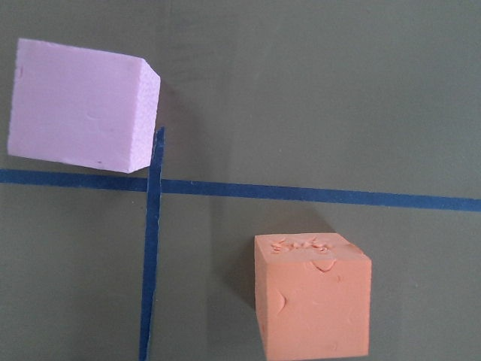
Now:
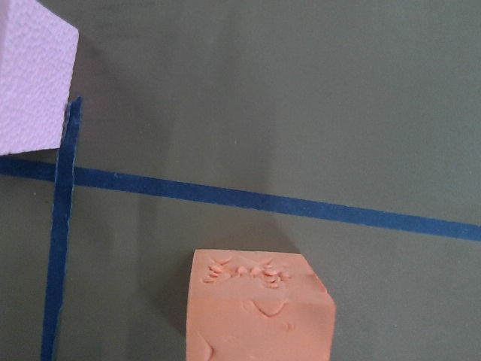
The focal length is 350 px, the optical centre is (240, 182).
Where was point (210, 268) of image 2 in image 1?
[272, 246]
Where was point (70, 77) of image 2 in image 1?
[156, 113]
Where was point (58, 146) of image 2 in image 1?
[149, 164]
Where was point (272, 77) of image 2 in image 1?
[304, 98]
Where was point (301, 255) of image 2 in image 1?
[337, 233]
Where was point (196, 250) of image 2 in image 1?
[256, 236]
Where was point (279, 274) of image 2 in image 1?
[324, 246]
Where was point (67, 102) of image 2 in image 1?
[154, 131]
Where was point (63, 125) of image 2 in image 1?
[152, 148]
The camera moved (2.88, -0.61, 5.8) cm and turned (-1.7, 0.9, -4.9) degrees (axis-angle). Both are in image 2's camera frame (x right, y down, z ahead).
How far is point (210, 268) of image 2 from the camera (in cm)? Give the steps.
Match in image 1: (272, 246)
Lens distortion: small
Corrected for the turn = (272, 246) rotated by (1.7, -0.9, 4.9) degrees = (261, 238)
Disparity in x = 261 - 210 = 51 px
Pixels from centre = 261 - 240 = 21 px
Depth = (focal length * move right - pixels from centre * move ahead) / disparity = (350 * 2.88 - 21 * 5.8) / 51 = (1008 - 121.8) / 51 = 886.2 / 51 = 17.4 cm
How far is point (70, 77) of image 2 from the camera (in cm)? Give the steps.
Match in image 1: (156, 113)
Lens distortion: small
Corrected for the turn = (156, 113) rotated by (1.7, -0.9, 4.9) degrees = (156, 95)
Disparity in x = 156 - 70 = 86 px
Pixels from centre = 156 - 240 = -84 px
Depth = (focal length * move right - pixels from centre * move ahead) / disparity = (350 * 2.88 - (-84) * 5.8) / 86 = (1008 - (-487.2)) / 86 = 1495.2 / 86 = 17.4 cm
